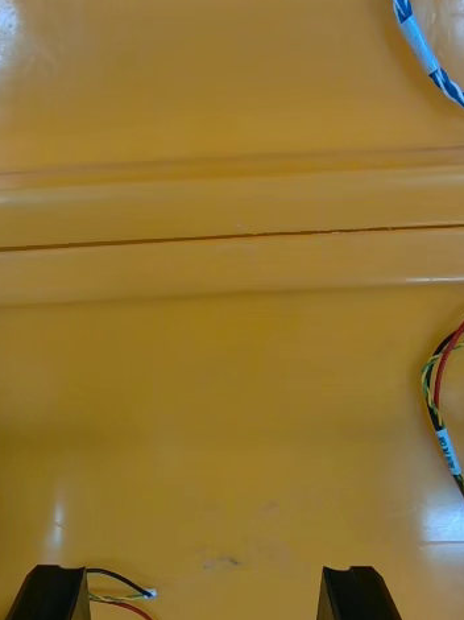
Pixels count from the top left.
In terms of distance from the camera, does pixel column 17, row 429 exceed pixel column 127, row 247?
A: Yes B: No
A: Yes
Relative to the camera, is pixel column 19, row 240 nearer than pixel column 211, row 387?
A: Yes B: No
A: Yes
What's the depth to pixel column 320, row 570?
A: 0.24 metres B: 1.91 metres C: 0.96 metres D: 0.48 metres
A: 0.24 metres
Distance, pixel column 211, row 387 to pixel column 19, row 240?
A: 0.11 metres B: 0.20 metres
A: 0.11 metres
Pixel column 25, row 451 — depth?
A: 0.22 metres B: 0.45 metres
A: 0.22 metres
